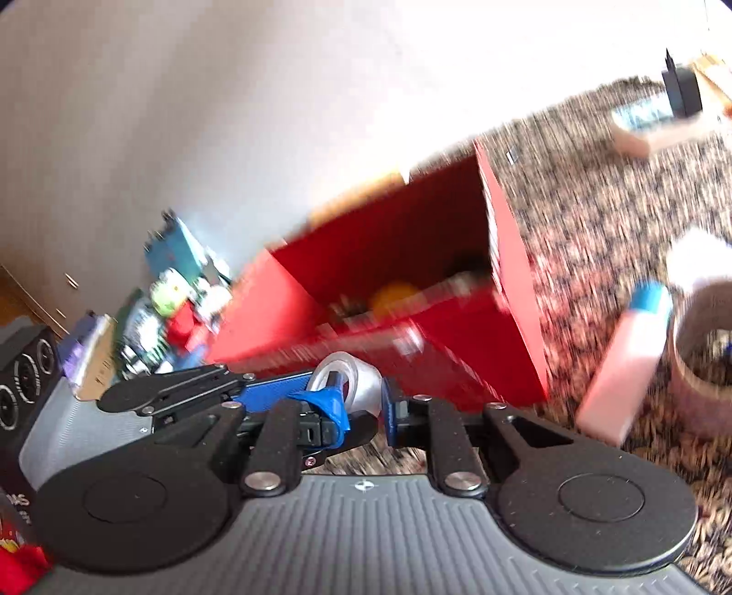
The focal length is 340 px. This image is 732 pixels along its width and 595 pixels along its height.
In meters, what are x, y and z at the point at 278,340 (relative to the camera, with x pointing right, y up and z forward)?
(-0.106, -0.053, 0.407)

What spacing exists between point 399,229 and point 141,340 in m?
0.869

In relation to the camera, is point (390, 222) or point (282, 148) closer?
point (390, 222)

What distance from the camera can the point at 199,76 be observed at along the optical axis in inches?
23.10

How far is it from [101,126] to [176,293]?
57.7 cm

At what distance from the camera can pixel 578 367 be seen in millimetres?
223

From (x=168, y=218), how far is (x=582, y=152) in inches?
39.42

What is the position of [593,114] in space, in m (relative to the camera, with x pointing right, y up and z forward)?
(0.390, 0.313, 0.419)

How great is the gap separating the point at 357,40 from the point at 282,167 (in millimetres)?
342

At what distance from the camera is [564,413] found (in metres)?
0.207

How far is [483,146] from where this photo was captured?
22.28 inches

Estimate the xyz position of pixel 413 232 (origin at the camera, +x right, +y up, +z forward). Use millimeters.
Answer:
(53, 71, 367)

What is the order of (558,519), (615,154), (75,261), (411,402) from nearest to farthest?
(558,519), (411,402), (615,154), (75,261)

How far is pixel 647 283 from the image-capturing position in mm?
218

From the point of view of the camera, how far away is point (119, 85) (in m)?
0.592

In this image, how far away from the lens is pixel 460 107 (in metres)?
0.578

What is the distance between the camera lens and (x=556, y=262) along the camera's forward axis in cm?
30.4

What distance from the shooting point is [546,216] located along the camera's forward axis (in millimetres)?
353

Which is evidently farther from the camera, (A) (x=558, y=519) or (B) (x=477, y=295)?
(B) (x=477, y=295)

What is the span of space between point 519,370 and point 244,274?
0.737 m

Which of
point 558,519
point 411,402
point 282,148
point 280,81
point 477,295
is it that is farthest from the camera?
point 282,148

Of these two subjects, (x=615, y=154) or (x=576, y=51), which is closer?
(x=615, y=154)

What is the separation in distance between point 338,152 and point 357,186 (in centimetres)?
9.1
